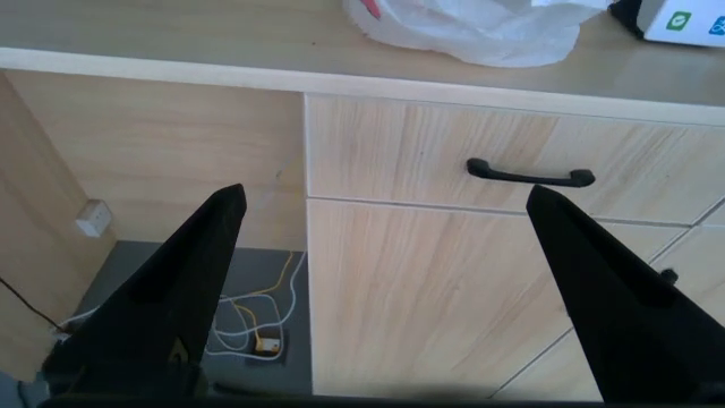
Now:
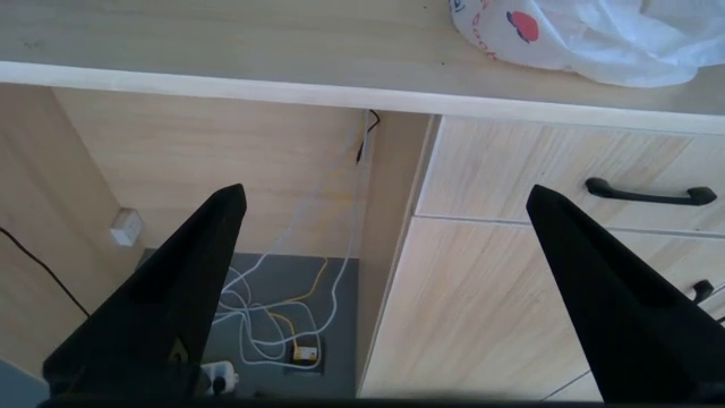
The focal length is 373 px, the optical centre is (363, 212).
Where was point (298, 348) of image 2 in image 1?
[260, 339]
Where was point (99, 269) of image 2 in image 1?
[64, 258]
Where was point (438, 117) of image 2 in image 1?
[301, 94]
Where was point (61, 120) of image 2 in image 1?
[19, 111]
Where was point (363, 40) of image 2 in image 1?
[242, 22]
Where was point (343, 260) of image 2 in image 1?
hidden
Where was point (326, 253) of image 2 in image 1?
[290, 246]
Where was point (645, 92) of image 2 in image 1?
[510, 71]
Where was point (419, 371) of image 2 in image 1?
[363, 360]
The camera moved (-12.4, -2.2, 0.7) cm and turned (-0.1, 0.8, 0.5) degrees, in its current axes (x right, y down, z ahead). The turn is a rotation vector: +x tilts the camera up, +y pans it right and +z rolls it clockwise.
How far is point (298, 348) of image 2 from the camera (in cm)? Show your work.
In image 1: (260, 339)
Lens distortion: small
With the camera's turn undone = (260, 339) rotated by (0.1, -0.8, -0.5) degrees = (256, 340)
Parallax in x = 256 - 298 = -42 px
Pixels from centre = 256 - 363 = -107 px
Depth = (focal length × move right - pixels from centre × move ahead) / parallax = (373 × (-12.4) - (-107) × 0.7) / (-42) = (-4625.2 - (-74.9)) / (-42) = -4550.3 / (-42) = 108.3 cm
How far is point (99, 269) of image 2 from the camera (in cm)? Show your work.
In image 1: (64, 258)
Lens distortion: small
With the camera's turn undone = (64, 258) rotated by (0.1, -0.8, -0.5) degrees = (56, 261)
Parallax in x = 56 - 99 = -43 px
Pixels from centre = 56 - 363 = -307 px
Depth = (focal length × move right - pixels from centre × move ahead) / parallax = (373 × (-12.4) - (-307) × 0.7) / (-43) = (-4625.2 - (-214.9)) / (-43) = -4410.3 / (-43) = 102.6 cm
